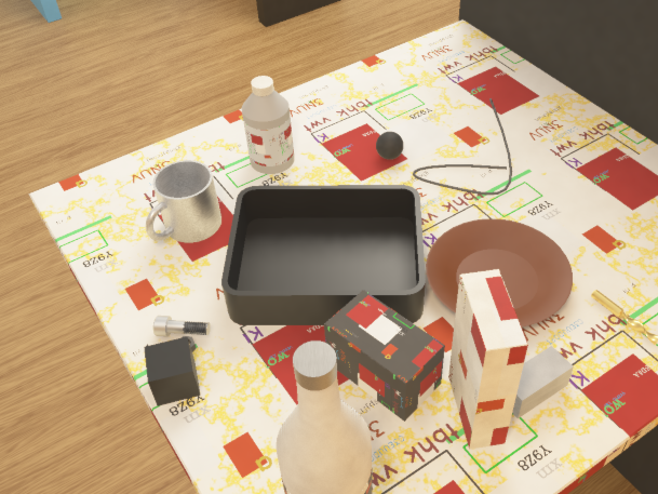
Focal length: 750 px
### What depth does the camera see the ball at <389, 145> at (centimetres)? Don't use digits.
one hundred nine centimetres

### Check which of the bottle at <325, 464> and the block at <541, 379> is farther from the camera.
the block

### What's the distance from my viewpoint to point <372, 190> (centimetres)? Don't use digits.
one hundred centimetres

### How far is the bin at <323, 252> from where the picture was taken (centimetres)? Don't use digits.
one hundred centimetres

### The bottle at <325, 464> to the bin at <323, 252>, how far (centimetres)? Don't use digits.
forty-five centimetres

### Measure the ball at <389, 145> to the block at <541, 379>, straight line. I need it in centimetres. Don't use digits.
forty-three centimetres

### Guess how far point <184, 329> is from the lens. I need it in centimetres. Don't use digits.
ninety centimetres

### Please verify whether the lens is less than 180 centimetres from point <324, 175>. Yes or no?
yes

